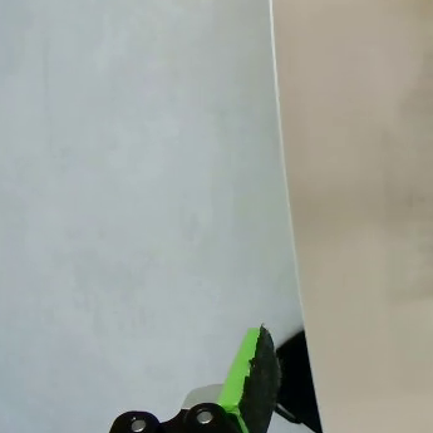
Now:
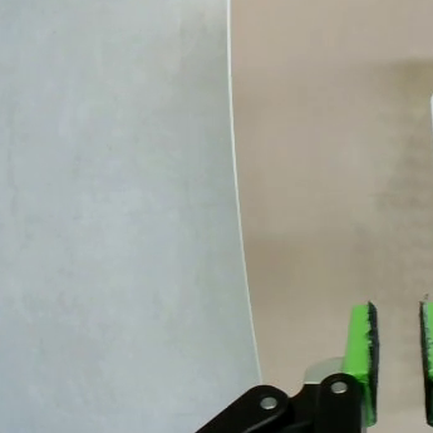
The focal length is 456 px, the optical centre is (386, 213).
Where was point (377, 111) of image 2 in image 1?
[399, 29]
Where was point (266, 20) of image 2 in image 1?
out of view
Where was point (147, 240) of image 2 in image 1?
[182, 166]
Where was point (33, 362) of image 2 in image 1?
[68, 290]
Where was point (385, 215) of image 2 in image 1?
[405, 120]
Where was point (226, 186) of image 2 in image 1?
[260, 113]
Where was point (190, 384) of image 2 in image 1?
[222, 306]
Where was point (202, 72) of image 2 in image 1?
[236, 4]
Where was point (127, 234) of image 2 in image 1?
[163, 161]
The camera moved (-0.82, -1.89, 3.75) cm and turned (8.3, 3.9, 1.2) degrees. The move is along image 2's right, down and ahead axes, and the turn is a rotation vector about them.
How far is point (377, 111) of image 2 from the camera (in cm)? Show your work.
Match in image 1: (399, 29)
Lens distortion: too large to triangulate
Depth ≈ 25.3 cm
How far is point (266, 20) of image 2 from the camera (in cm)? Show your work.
Match in image 1: out of view, so can't triangulate
Depth ≈ 23.8 cm
